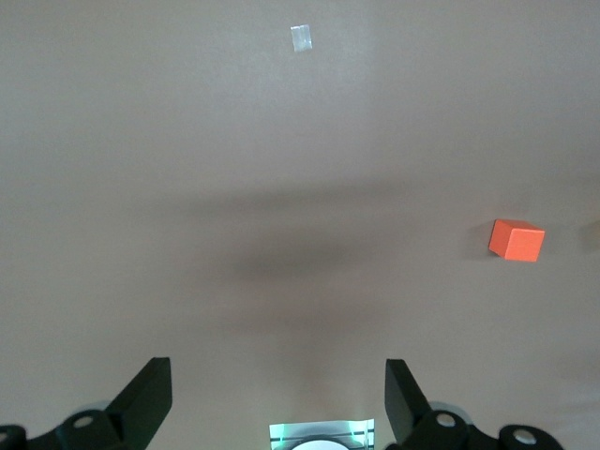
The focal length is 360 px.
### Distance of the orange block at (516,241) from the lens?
Roughly 517 millimeters.

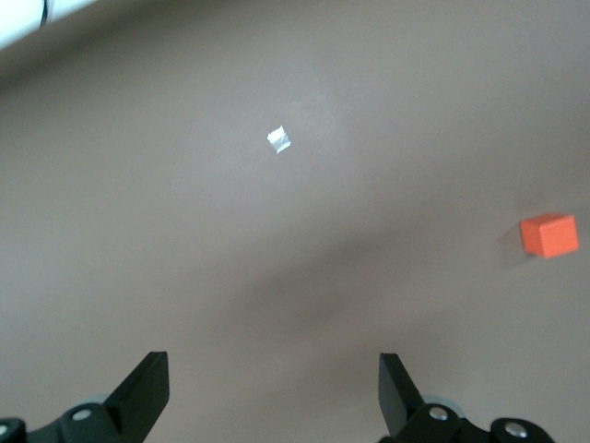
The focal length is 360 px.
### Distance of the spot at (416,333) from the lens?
Roughly 571 millimeters.

